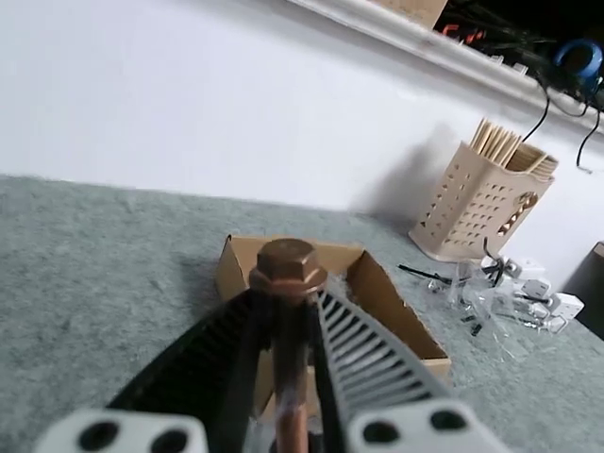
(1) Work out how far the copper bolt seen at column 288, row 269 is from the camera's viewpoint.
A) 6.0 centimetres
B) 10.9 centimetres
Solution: B)
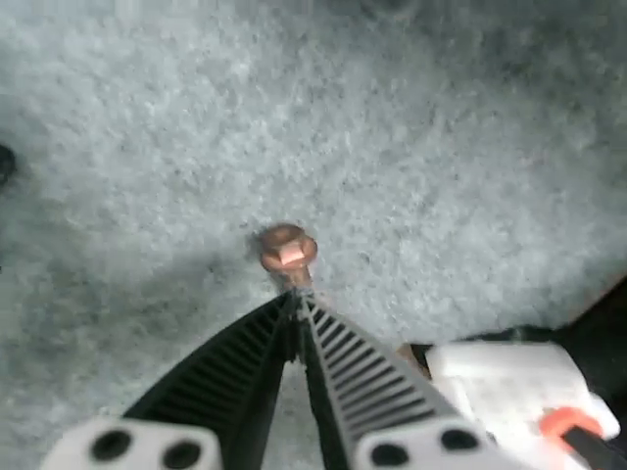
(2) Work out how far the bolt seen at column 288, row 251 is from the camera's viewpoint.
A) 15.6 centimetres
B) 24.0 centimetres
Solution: A)
